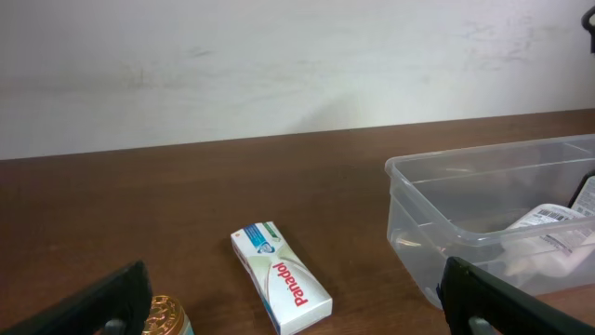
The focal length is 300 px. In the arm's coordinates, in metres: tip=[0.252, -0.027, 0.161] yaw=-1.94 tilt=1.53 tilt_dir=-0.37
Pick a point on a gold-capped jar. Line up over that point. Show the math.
Gold-capped jar: at (168, 322)
Spot straight below the gripper: below the picture
Gap right in the picture ≈ -0.093 m
Gap up in the picture ≈ 0.067 m
Picture right, in the arm's axes = (cos(yaw), sin(yaw)) = (cos(-1.94), sin(-1.94)) = (-0.361, -0.933)
Picture up, in the arm's axes = (-sin(yaw), cos(yaw)) = (0.933, -0.361)
Move = gap right · picture right + gap up · picture up = -0.093 · (-0.361, -0.933) + 0.067 · (0.933, -0.361) = (0.096, 0.063) m
Target = tip + move = (0.252, -0.027) + (0.096, 0.063) = (0.348, 0.036) m
Length of the move = √(0.096² + 0.063²) = 0.115 m
Lined up to begin with (within 0.02 m)? 0.115 ≥ 0.02, so no
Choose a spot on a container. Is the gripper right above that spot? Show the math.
Container: at (466, 190)
Spot straight below the gripper: below the picture
Gap right in the picture ≈ 0.201 m
Gap up in the picture ≈ 0.237 m
Picture right, in the arm's axes = (cos(yaw), sin(yaw)) = (cos(-1.94), sin(-1.94)) = (-0.361, -0.933)
Picture up, in the arm's axes = (-sin(yaw), cos(yaw)) = (0.933, -0.361)
Move = gap right · picture right + gap up · picture up = 0.201 · (-0.361, -0.933) + 0.237 · (0.933, -0.361) = (0.149, -0.273) m
Target = tip + move = (0.252, -0.027) + (0.149, -0.273) = (0.401, -0.300) m
Length of the move = √(0.149² + (-0.273)²) = 0.311 m
Lined up (within 0.02 m)? 0.311 ≥ 0.02, so no
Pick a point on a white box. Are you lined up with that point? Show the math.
White box: at (296, 298)
Spot straight below the gripper: below the picture
Gap right in the picture ≈ -0.003 m
Gap up in the picture ≈ 0.107 m
Picture right, in the arm's axes = (cos(yaw), sin(yaw)) = (cos(-1.94), sin(-1.94)) = (-0.361, -0.933)
Picture up, in the arm's axes = (-sin(yaw), cos(yaw)) = (0.933, -0.361)
Move = gap right · picture right + gap up · picture up = -0.003 · (-0.361, -0.933) + 0.107 · (0.933, -0.361) = (0.101, -0.036) m
Target = tip + move = (0.252, -0.027) + (0.101, -0.036) = (0.353, -0.063) m
Length of the move = √(0.101² + (-0.036)²) = 0.107 m
Lined up (within 0.02 m)? 0.107 ≥ 0.02, so no
